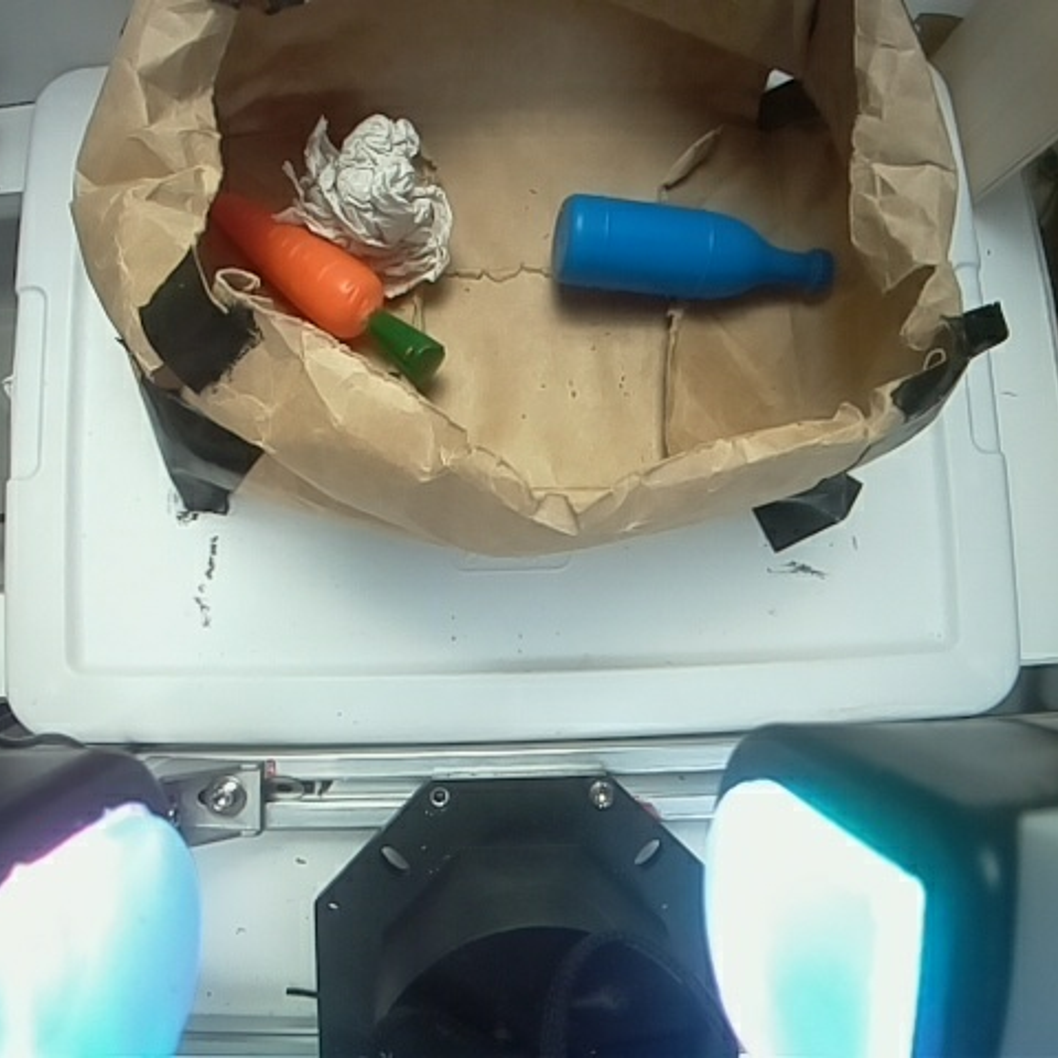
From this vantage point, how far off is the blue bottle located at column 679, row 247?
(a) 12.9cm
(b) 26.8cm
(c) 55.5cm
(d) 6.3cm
b

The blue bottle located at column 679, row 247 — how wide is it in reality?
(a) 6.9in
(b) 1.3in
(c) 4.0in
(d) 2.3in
b

